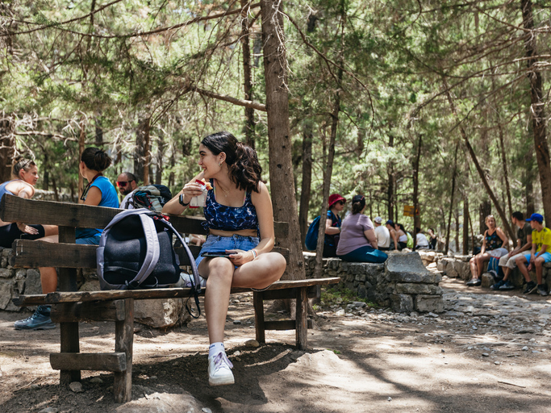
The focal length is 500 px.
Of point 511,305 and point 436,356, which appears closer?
point 436,356

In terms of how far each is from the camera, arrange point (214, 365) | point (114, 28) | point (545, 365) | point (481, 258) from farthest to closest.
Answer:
point (481, 258) > point (114, 28) > point (545, 365) > point (214, 365)

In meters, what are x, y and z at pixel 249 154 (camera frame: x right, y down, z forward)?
(-0.18, -0.37, 3.61)

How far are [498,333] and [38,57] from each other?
23.8 ft

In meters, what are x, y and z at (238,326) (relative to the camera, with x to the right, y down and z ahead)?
(-0.46, 1.49, 6.26)

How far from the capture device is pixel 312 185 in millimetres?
21616

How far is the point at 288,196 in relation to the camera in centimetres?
621

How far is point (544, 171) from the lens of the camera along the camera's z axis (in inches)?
398

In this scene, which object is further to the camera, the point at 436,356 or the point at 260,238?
the point at 436,356

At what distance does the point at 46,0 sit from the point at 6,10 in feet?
3.71

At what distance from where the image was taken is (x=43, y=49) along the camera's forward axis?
8021 mm

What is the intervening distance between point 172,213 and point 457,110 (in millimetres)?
8628

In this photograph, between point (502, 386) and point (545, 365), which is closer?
point (502, 386)

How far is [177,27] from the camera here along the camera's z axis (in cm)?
669

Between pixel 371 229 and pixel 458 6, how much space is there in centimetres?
397

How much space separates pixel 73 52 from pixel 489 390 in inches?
278

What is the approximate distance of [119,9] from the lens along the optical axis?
28.4 feet

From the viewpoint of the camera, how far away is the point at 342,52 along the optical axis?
285 inches

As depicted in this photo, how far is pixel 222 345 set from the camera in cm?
298

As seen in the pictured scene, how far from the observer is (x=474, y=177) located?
19.8 metres

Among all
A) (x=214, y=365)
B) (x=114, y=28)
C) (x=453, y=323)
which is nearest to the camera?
(x=214, y=365)

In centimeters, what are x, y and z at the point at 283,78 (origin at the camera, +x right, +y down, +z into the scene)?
(10, -159, 627)

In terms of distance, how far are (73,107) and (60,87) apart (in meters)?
0.38
